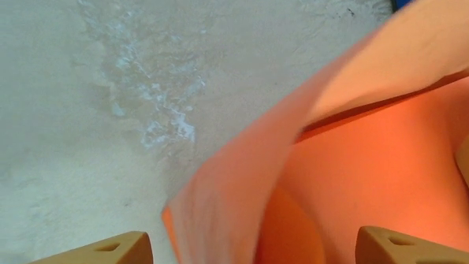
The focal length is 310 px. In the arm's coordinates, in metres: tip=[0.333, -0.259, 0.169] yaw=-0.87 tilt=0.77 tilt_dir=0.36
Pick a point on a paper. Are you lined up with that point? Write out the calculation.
Paper: pixel (352, 152)
Spot straight below the gripper: (189, 224)
Error right in the image: about 0.043 m
Error up in the image: about 0.032 m
Image right, in the arm's axes = (cos(yaw), sin(yaw)) = (cos(-0.87), sin(-0.87)) = (0.645, -0.764)
Image up, in the arm's axes = (-sin(yaw), cos(yaw)) = (0.764, 0.645)
Move = error right * image right + error up * image up = 0.043 * (0.645, -0.764) + 0.032 * (0.764, 0.645) = (0.052, -0.012) m
Goal = tip + move = (0.333, -0.259) + (0.052, -0.012) = (0.385, -0.271) m
Length of the move = sqrt(0.052^2 + (-0.012)^2) = 0.053 m
Lined up (within 0.02 m)? 0.053 >= 0.02, so no
